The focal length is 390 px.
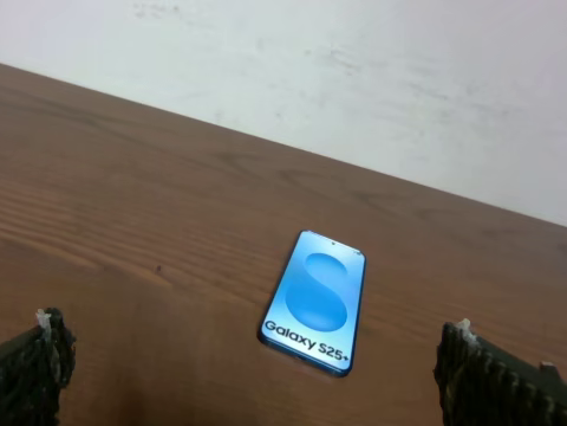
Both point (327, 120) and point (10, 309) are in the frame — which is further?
point (327, 120)

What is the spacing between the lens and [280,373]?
27.5cm

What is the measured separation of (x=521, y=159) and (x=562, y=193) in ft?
0.353

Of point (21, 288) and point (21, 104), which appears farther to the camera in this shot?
point (21, 104)

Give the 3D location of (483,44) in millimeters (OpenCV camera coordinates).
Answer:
(271, -229, 537)

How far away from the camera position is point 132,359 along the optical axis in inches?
9.71

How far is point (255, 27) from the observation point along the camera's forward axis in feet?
1.718

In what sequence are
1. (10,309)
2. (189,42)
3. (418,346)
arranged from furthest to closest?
(189,42)
(418,346)
(10,309)

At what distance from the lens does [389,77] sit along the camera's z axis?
1.836 ft

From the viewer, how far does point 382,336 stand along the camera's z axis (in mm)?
337

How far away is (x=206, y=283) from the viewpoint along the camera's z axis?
0.321 meters

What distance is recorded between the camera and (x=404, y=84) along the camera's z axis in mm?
565

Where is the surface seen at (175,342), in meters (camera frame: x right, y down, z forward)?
(-0.077, 0.092, 0.267)

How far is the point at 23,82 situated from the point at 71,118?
124 millimetres

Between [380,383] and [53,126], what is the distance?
0.452m

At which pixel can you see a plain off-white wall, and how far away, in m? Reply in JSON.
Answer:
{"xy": [351, 71], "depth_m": 0.555}

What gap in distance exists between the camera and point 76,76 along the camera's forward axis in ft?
1.826

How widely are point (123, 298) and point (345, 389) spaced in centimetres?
17.8
